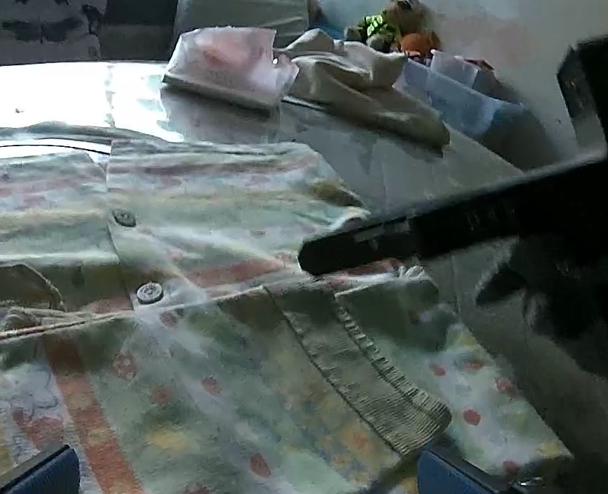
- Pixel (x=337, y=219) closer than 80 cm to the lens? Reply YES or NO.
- YES
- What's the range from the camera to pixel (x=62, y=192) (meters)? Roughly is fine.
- That's 0.30 m.
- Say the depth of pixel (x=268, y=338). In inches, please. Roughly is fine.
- Somewhere near 9 in.
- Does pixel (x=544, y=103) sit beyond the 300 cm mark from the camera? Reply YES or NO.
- NO
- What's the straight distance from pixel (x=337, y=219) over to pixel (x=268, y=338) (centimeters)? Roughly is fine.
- It comes to 15 cm.
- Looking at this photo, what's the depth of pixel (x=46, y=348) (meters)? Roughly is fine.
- I'd say 0.18 m.
